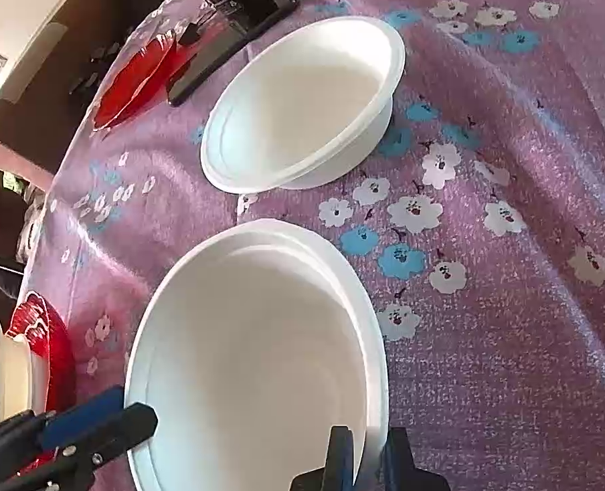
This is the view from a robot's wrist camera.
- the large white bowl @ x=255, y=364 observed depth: 0.193 metres
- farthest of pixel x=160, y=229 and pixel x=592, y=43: Pixel x=160, y=229
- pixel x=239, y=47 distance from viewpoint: 0.374 metres
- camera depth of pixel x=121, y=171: 0.419 metres
